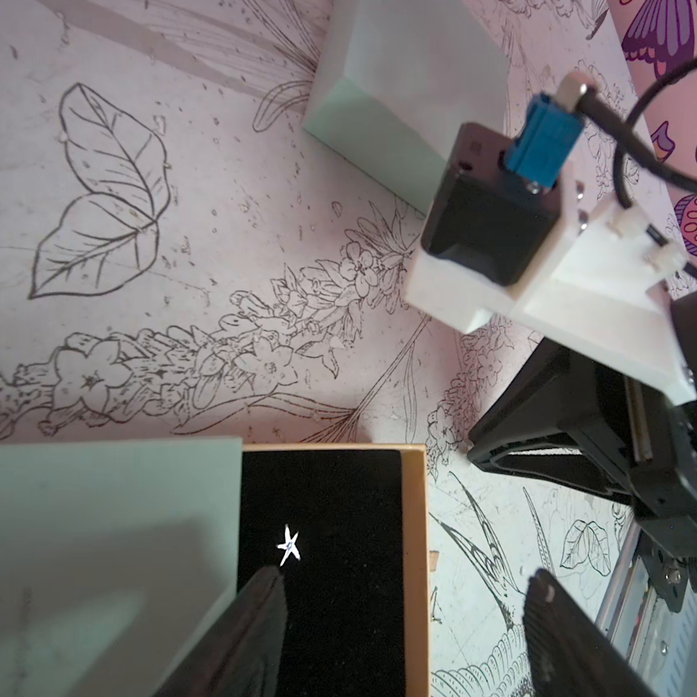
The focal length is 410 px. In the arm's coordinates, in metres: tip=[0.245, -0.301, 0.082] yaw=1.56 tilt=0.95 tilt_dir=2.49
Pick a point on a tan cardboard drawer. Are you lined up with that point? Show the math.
Tan cardboard drawer: at (416, 571)
Going straight down, the gripper lands at: (305, 557)
Error right in the picture ≈ 0.041 m
Error up in the picture ≈ -0.009 m
Picture right, in the arm's axes = (cos(yaw), sin(yaw)) = (cos(1.56), sin(1.56)) = (0.011, 1.000)
Picture up, in the arm's axes = (-sin(yaw), cos(yaw)) = (-1.000, 0.011)
Move = error right * picture right + error up * picture up = 0.041 * (0.011, 1.000) + (-0.009) * (-1.000, 0.011) = (0.009, 0.041) m
Target = tip + move = (0.245, -0.301) + (0.009, 0.041) = (0.254, -0.260) m
Distance to move = sqrt(0.009^2 + 0.041^2) = 0.042 m
Lined up (within 0.02 m)? 0.042 >= 0.02, so no
